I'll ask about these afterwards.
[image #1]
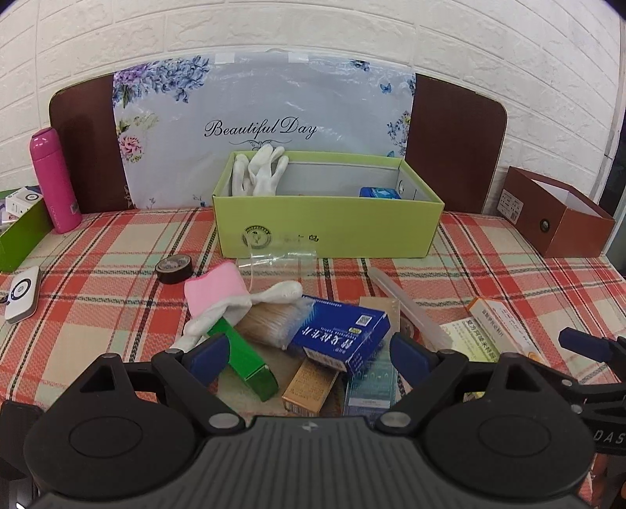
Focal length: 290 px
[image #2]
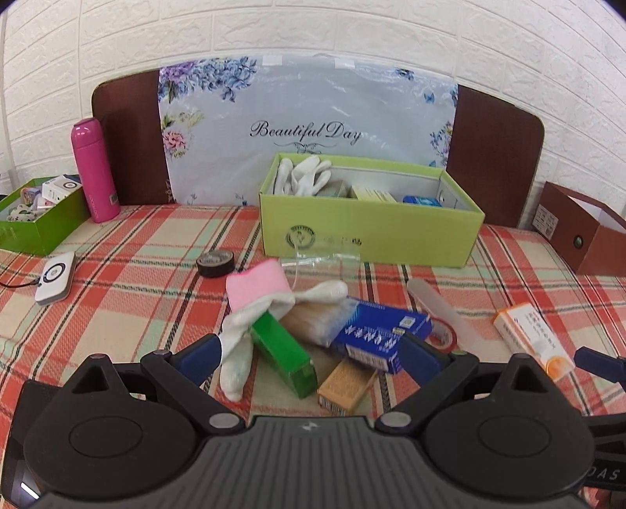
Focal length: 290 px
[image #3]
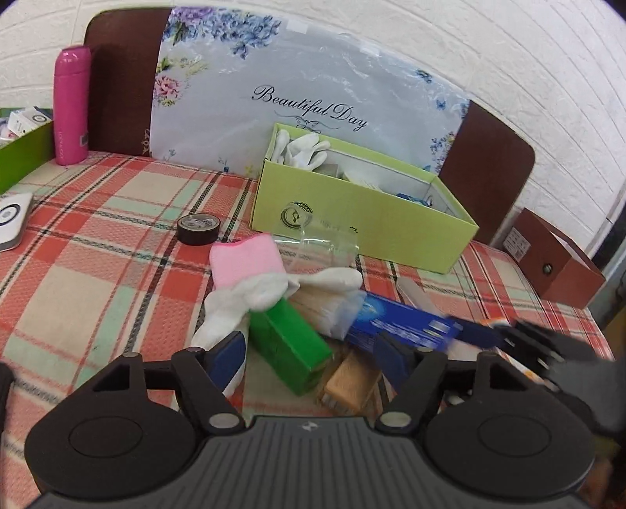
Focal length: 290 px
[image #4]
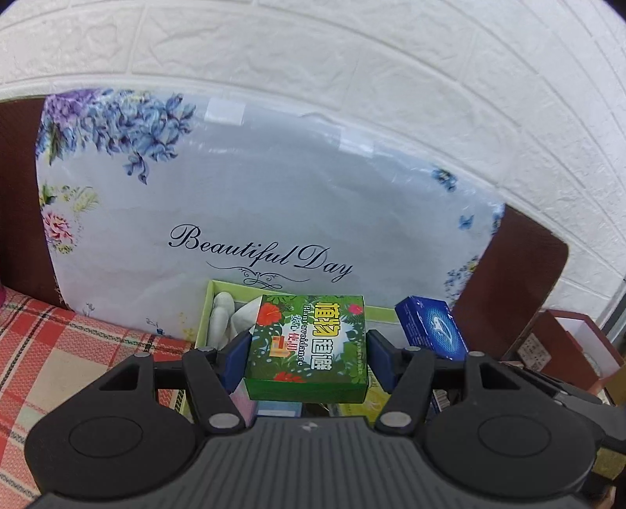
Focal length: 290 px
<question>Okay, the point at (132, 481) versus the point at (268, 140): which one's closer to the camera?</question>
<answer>The point at (132, 481)</answer>
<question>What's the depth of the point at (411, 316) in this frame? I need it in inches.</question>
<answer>About 7.8 in</answer>
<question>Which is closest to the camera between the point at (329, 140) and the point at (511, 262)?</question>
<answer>The point at (329, 140)</answer>
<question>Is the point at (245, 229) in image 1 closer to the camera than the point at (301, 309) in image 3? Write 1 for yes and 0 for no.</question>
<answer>0</answer>
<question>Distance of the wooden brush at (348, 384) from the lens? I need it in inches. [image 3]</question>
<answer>About 7.7 in</answer>
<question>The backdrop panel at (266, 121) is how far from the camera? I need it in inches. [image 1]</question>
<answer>About 15.8 in</answer>
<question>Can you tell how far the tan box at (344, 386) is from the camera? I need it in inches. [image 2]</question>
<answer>About 8.4 in</answer>
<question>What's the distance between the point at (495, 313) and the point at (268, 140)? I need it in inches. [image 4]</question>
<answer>About 14.8 in</answer>
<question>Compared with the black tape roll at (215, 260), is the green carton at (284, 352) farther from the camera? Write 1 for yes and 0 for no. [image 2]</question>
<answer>0</answer>
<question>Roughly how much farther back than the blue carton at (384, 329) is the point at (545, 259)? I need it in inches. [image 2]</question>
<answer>About 7.0 in</answer>
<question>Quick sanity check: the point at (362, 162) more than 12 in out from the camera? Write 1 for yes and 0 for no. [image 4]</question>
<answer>0</answer>
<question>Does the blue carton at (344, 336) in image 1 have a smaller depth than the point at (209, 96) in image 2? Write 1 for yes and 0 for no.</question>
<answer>1</answer>
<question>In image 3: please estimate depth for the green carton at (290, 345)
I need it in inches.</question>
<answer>About 6.6 in</answer>
